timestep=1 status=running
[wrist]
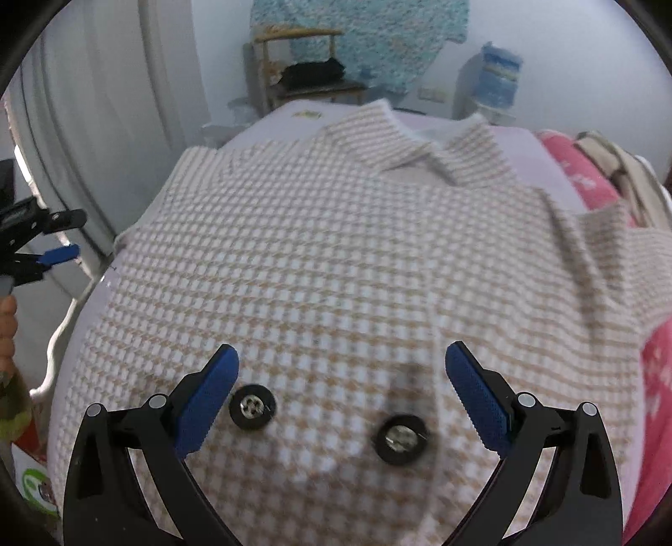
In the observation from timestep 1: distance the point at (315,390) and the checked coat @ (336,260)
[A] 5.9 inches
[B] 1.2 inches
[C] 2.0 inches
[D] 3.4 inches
[D]

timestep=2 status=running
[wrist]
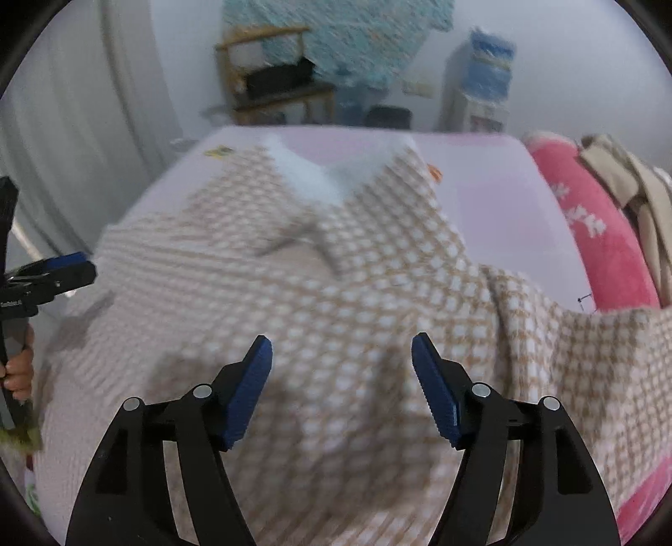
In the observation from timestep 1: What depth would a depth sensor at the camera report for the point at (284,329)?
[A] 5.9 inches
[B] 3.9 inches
[A]

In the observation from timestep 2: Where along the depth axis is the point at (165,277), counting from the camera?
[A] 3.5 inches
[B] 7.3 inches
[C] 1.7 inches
[B]

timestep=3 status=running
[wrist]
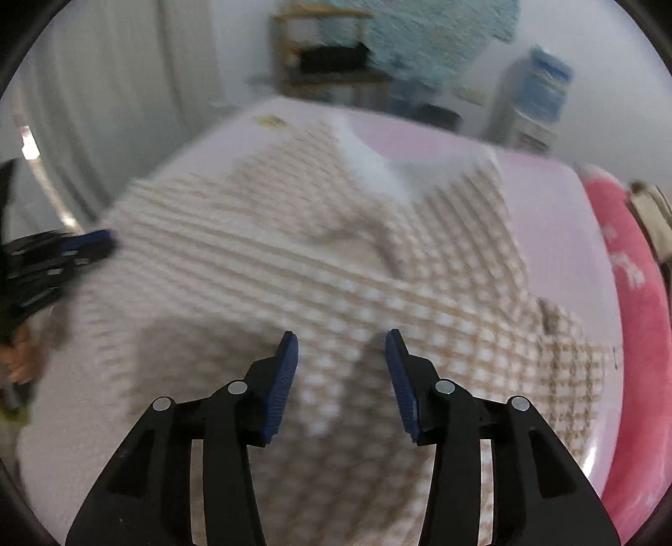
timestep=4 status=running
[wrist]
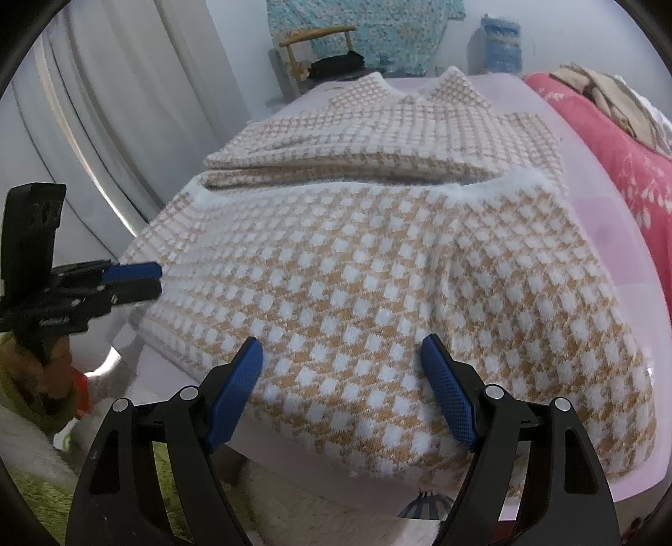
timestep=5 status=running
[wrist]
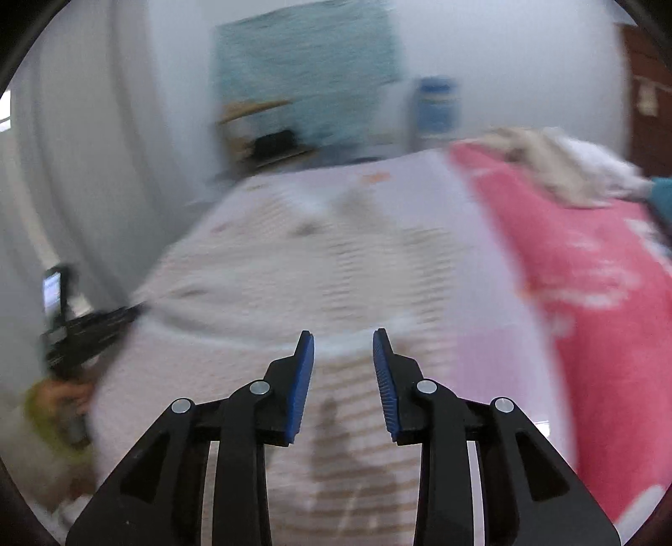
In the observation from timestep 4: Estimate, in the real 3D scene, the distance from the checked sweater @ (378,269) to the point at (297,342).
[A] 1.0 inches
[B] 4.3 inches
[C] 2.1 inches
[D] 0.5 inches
[C]

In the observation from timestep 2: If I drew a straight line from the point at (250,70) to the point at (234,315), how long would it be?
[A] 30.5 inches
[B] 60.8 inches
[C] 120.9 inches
[B]

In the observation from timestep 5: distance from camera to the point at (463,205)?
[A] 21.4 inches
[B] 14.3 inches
[B]

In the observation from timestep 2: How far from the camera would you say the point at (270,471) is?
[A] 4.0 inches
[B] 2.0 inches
[A]

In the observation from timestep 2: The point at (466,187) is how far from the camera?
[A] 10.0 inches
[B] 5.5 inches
[A]

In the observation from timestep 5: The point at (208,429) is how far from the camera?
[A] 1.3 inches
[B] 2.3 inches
[B]

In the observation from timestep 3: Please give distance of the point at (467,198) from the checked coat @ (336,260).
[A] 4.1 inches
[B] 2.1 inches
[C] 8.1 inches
[A]

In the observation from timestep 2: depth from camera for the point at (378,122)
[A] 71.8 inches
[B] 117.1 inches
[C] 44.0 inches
[C]

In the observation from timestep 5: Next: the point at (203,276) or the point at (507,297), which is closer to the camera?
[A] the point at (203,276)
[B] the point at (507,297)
[B]

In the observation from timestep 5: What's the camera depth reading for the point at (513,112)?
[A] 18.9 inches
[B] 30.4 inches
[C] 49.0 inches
[C]

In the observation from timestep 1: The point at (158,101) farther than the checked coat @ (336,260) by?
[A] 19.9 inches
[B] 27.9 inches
[B]

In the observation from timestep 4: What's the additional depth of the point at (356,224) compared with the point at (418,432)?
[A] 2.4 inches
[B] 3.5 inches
[A]

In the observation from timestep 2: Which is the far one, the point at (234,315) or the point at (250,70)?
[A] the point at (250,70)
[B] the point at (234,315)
[A]

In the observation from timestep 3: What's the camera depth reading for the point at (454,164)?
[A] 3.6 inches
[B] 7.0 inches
[B]

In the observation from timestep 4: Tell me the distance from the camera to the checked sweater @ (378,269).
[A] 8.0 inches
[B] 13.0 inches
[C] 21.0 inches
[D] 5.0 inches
[D]

